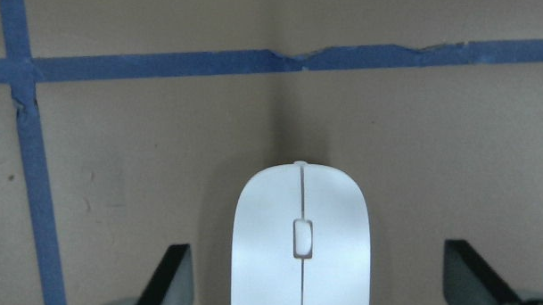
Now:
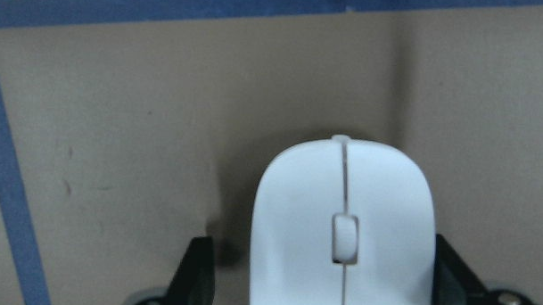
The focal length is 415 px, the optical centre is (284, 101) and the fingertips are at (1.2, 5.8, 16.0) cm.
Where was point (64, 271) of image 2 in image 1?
[80, 276]
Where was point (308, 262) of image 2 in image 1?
[275, 258]
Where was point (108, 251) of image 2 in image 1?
[116, 258]
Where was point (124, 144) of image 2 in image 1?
[134, 170]
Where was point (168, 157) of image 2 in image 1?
[169, 180]
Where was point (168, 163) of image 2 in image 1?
[168, 185]
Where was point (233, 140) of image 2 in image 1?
[219, 166]
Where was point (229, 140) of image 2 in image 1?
[216, 166]
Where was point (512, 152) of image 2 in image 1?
[428, 173]
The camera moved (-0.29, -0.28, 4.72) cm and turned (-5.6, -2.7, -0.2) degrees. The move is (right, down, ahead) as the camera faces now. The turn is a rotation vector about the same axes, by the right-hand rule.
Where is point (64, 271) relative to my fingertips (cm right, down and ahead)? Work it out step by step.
Same point in image 1: (80, 276)
Lens distortion: small
With the camera's turn undone = (80, 276) rotated by (5.6, 2.7, 0.2) degrees = (110, 226)
Shift in x = 110 - 64 = 46 px
Pixels from centre = 110 - 284 = -174 px
Depth = (focal length * move right - pixels from centre * move ahead) / shift = (415 * (-0.29) - (-174) * 4.72) / 46 = (-120.35 - (-821.28)) / 46 = 700.93 / 46 = 15.2 cm
Right of the camera = (x - centre x) * depth / focal length = (64 - 284) * 15.2 / 415 = -8.1 cm
Down from the camera = (y - centre y) * depth / focal length = (271 - 101) * 15.2 / 415 = 6.2 cm
Offset = (right, down, depth) - fingertips = (-8.1, 6.2, 15.2) - (1.2, 5.8, 16.0) = (-9.3, 0.4, -0.8) cm
Between the fingers? no
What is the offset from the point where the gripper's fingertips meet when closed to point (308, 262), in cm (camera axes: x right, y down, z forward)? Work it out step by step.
Same point in image 1: (275, 258)
Lens distortion: small
With the camera's turn undone = (275, 258) rotated by (5.6, 2.7, 0.2) degrees = (294, 213)
Shift in y = 213 - 262 = -49 px
Pixels from centre = 213 - 101 = 112 px
Depth = (focal length * move down - pixels from centre * move ahead) / shift = (415 * (-0.28) - 112 * 4.72) / (-49) = (-116.2 - 528.64) / (-49) = -644.84 / (-49) = 13.2 cm
Right of the camera = (x - centre x) * depth / focal length = (308 - 284) * 13.2 / 415 = 0.8 cm
Down from the camera = (y - centre y) * depth / focal length = (262 - 101) * 13.2 / 415 = 5.1 cm
Offset = (right, down, depth) - fingertips = (0.8, 5.1, 13.2) - (1.2, 5.8, 16.0) = (-0.4, -0.7, -2.8) cm
Between the fingers? maybe
